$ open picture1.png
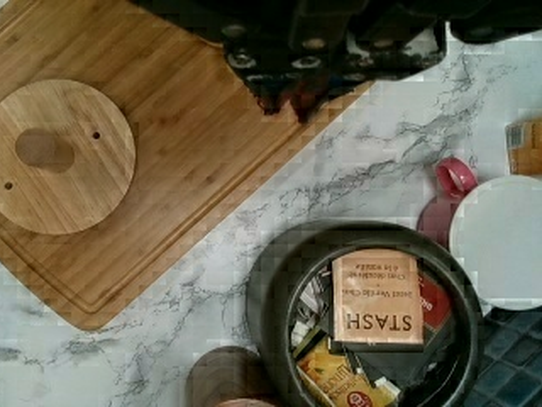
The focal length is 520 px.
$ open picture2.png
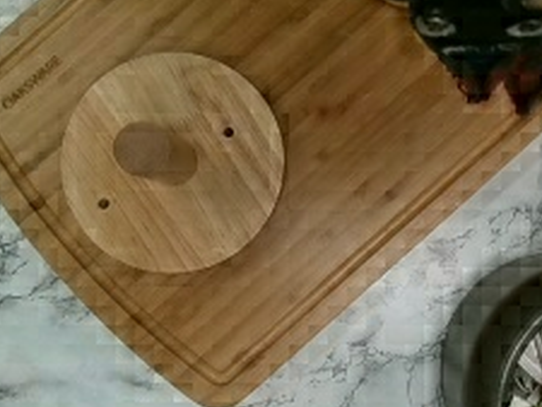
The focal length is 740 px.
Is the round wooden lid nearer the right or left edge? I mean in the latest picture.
Left.
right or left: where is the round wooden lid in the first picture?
Left.
